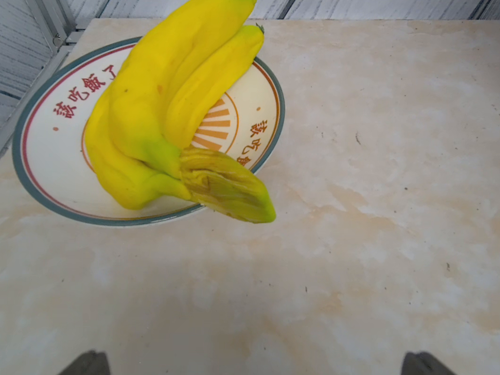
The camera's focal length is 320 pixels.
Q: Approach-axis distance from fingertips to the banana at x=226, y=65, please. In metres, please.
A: about 0.194 metres
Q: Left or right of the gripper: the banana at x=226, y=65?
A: left
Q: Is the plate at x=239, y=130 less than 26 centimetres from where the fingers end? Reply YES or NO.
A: YES
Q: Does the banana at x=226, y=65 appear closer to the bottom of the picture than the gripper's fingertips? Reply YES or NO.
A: NO
